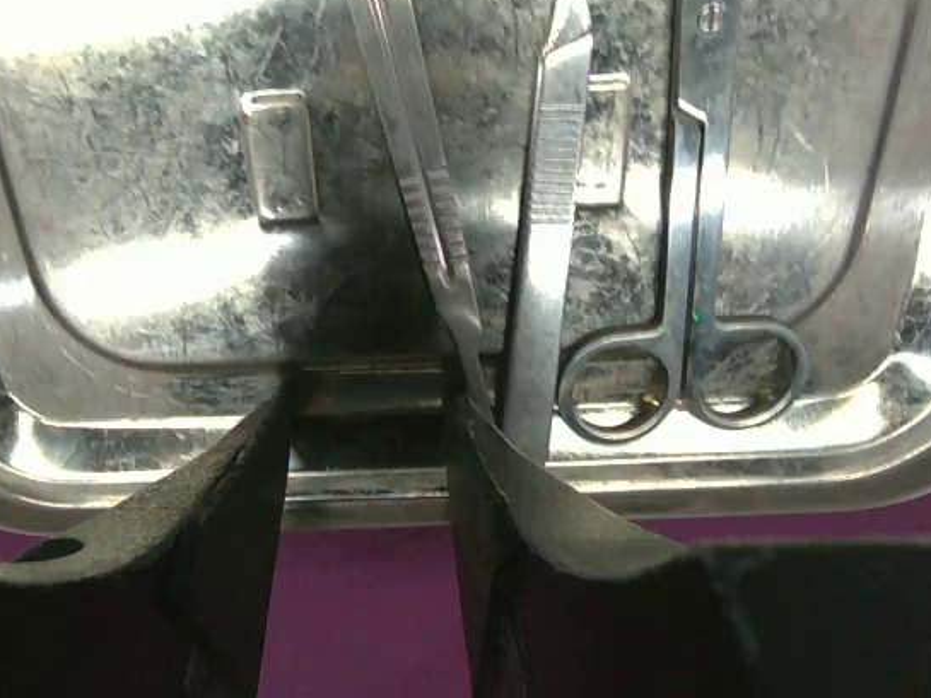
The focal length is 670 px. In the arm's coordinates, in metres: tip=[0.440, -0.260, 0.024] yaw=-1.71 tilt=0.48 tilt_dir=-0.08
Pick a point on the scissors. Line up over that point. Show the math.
Scissors: at (685, 338)
Where the gripper would land: (369, 403)
Gap right in the image: about 0.067 m
Gap up in the image: about 0.017 m
Image right, in the arm's axes = (cos(yaw), sin(yaw)) = (cos(-1.71), sin(-1.71)) = (-0.139, -0.990)
Image up, in the arm's axes = (-sin(yaw), cos(yaw)) = (0.990, -0.139)
Move = gap right * image right + gap up * image up = 0.067 * (-0.139, -0.990) + 0.017 * (0.990, -0.139) = (0.008, -0.069) m
Target = tip + move = (0.440, -0.260) + (0.008, -0.069) = (0.448, -0.329) m
Distance to move = sqrt(0.008^2 + (-0.069)^2) = 0.069 m
Lined up before moving (within 0.02 m)? 0.069 >= 0.02, so no
